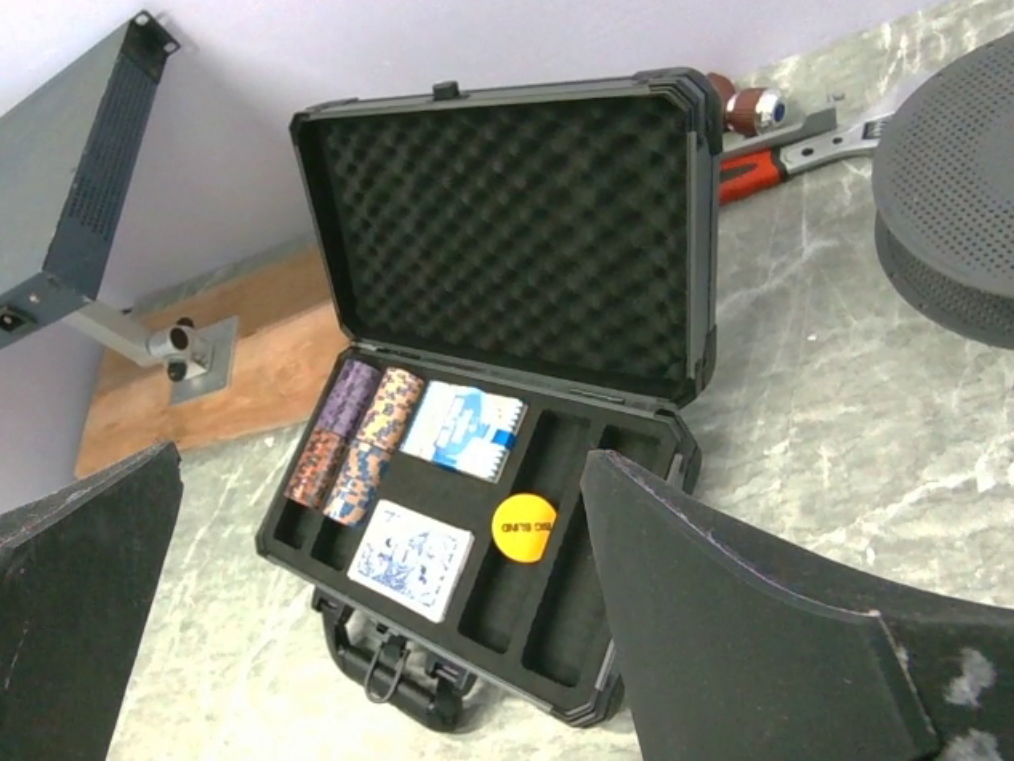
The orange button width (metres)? Somewhere near 0.043 meters.
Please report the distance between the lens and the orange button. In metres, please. I'd say 0.497 meters.
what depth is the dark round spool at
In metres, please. Close to 0.410 meters.
